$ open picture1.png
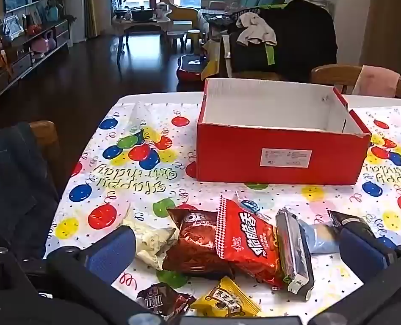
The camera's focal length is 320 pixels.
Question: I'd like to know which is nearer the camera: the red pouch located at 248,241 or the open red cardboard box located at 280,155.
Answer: The red pouch

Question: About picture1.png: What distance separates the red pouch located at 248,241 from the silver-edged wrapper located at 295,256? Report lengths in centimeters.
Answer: Roughly 5.8 centimeters

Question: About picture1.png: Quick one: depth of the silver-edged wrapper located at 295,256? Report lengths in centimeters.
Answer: Roughly 34.5 centimeters

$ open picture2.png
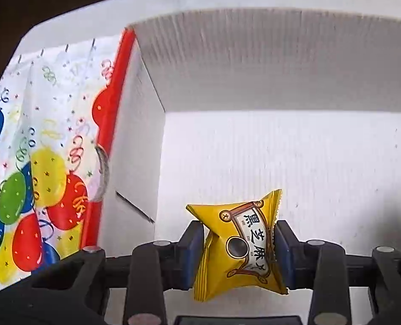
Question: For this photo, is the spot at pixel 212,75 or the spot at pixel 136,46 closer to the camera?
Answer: The spot at pixel 136,46

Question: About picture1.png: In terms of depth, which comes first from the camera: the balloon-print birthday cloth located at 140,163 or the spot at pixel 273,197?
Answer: The spot at pixel 273,197

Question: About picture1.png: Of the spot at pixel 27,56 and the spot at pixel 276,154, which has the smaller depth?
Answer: The spot at pixel 276,154

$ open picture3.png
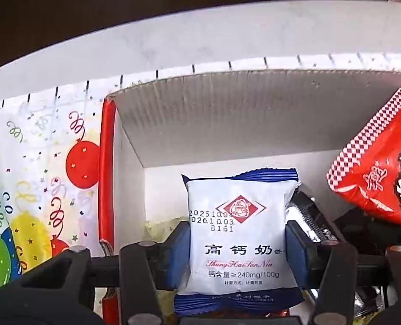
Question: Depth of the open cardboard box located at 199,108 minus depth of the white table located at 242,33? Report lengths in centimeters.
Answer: Roughly -13.3 centimeters

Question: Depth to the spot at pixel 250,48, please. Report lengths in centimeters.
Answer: Roughly 33.0 centimeters

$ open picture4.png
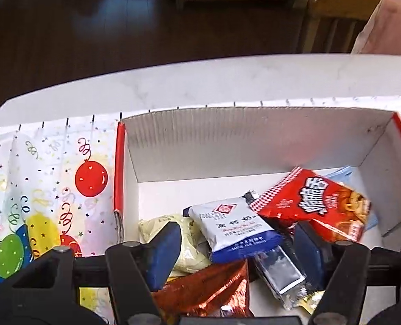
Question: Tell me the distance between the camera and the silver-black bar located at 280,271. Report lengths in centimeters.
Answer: Roughly 26.4 centimeters

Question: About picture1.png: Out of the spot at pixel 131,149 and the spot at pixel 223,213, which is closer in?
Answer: The spot at pixel 223,213

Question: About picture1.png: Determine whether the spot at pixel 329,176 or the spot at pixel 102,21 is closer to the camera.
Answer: The spot at pixel 329,176

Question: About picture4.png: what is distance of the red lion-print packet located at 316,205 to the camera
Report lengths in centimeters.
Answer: Roughly 27.8 centimeters

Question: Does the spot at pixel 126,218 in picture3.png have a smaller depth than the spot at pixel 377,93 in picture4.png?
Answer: Yes

